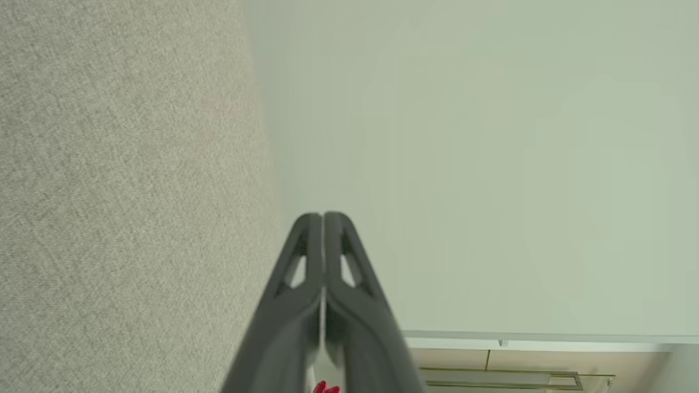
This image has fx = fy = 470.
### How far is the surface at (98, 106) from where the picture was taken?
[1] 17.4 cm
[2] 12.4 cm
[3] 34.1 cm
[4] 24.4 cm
1

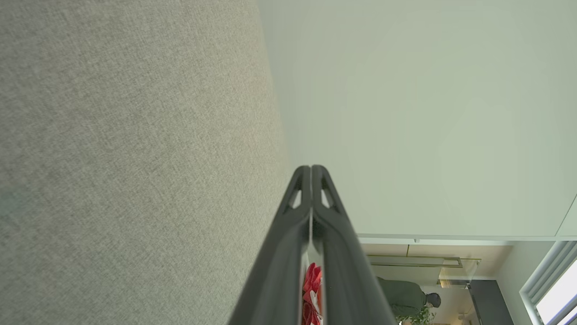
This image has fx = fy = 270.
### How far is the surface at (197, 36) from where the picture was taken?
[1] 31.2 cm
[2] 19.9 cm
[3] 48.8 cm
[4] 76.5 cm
2

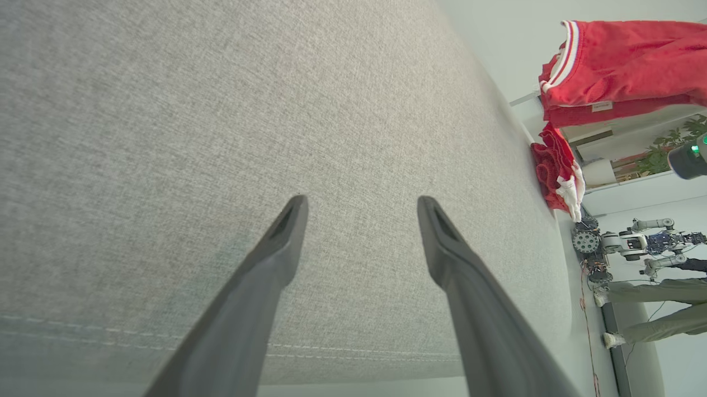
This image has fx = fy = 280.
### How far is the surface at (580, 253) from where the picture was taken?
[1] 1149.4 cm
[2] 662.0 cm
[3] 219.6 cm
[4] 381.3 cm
3

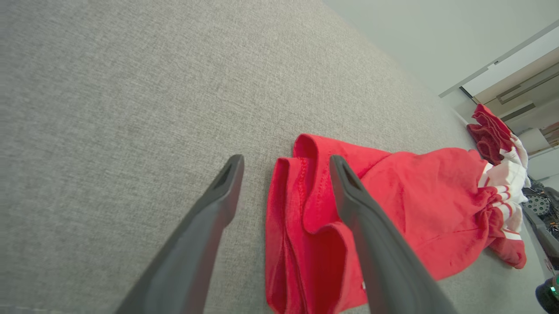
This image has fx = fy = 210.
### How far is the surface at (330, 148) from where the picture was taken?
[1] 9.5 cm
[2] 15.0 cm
2

